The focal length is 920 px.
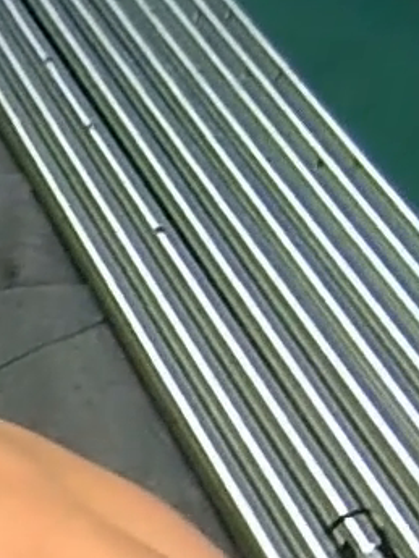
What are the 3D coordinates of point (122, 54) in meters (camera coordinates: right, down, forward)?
(-0.023, -0.059, 0.253)

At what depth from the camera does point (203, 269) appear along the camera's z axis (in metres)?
0.21

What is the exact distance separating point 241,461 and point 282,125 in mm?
97

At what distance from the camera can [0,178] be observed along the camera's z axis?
0.760ft

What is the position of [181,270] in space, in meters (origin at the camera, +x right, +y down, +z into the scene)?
(-0.006, -0.002, 0.208)

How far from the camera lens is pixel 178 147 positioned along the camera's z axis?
0.23 meters

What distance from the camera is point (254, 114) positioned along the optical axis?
0.797 feet

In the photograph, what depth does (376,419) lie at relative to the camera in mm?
183

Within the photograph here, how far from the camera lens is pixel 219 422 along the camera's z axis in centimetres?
18.4

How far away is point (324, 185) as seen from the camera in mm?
227

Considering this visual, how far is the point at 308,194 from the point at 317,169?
0.033 ft

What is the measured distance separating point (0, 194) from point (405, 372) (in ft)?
0.35

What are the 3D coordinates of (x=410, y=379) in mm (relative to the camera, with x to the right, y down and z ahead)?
(41, 21, 190)

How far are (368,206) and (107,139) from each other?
0.217 feet

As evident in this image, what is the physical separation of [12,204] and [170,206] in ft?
0.13

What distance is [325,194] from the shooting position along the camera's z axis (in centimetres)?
22.4

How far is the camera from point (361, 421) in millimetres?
182
